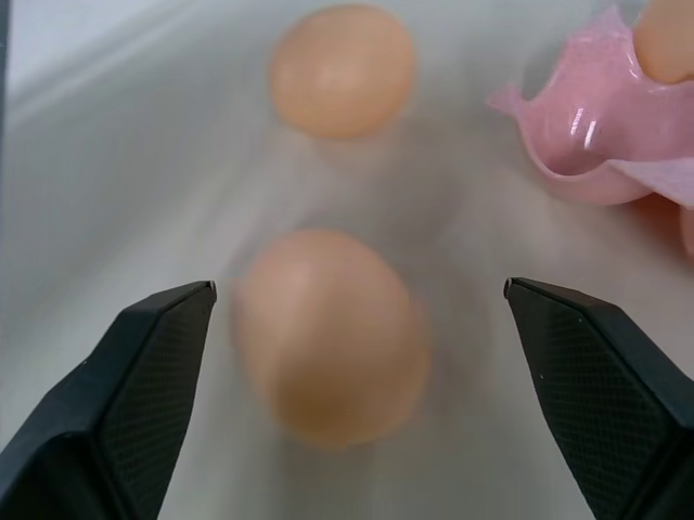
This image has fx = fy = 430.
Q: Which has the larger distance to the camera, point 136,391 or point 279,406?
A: point 279,406
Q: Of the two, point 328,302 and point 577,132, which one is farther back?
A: point 577,132
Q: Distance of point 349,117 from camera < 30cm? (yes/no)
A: Yes
